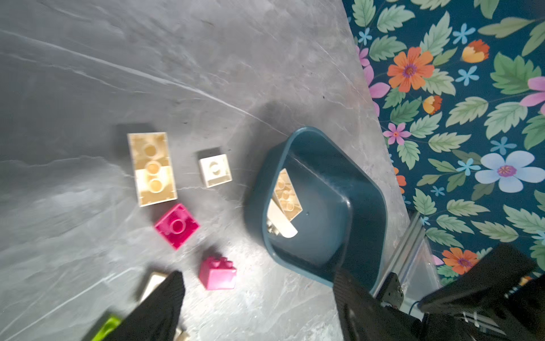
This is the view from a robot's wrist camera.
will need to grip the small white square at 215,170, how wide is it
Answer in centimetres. 3.3 centimetres
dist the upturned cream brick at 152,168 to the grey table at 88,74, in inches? 4.0 inches
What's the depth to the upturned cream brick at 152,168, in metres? 0.184 metres
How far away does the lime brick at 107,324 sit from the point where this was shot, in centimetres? 16.6 centimetres
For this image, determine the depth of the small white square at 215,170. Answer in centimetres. 22.5 centimetres
